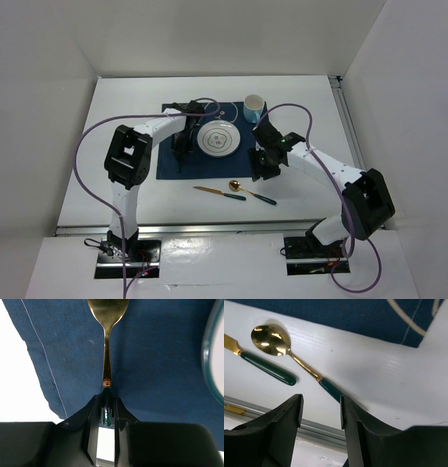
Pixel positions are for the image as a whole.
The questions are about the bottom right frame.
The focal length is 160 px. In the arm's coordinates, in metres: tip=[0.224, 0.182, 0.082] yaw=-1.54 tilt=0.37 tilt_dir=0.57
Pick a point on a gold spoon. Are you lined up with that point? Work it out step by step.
Gold spoon: pixel (269, 341)
Going straight down, the gripper lands at: (334, 363)
Offset right in the image ≈ -0.076 m
Offset up in the image ≈ 0.029 m
Image right, in the arm's axes = (cos(yaw), sin(yaw)) = (cos(-1.54), sin(-1.54)) = (0.031, -1.000)
Image up, in the arm's axes = (-sin(yaw), cos(yaw)) = (1.000, 0.031)
Move = offset right × image right + offset up × image up = -0.076 × (0.031, -1.000) + 0.029 × (1.000, 0.031) = (0.027, 0.077) m
Target = tip + move = (0.224, 0.182) + (0.027, 0.077) = (0.251, 0.259) m
Length of the move = √(0.027² + 0.077²) = 0.082 m
Lined up (within 0.02 m)? 0.082 ≥ 0.02, so no
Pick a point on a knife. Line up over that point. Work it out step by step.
Knife: pixel (265, 368)
Going straight down, the gripper lands at: (334, 363)
Offset right in the image ≈ -0.093 m
Offset up in the image ≈ -0.012 m
Image right, in the arm's axes = (cos(yaw), sin(yaw)) = (cos(-1.54), sin(-1.54)) = (0.031, -1.000)
Image up, in the arm's axes = (-sin(yaw), cos(yaw)) = (1.000, 0.031)
Move = offset right × image right + offset up × image up = -0.093 × (0.031, -1.000) + (-0.012) × (1.000, 0.031) = (-0.015, 0.093) m
Target = tip + move = (0.224, 0.182) + (-0.015, 0.093) = (0.209, 0.275) m
Length of the move = √((-0.015)² + 0.093²) = 0.094 m
Lined up already (within 0.02 m)? 0.094 ≥ 0.02, so no
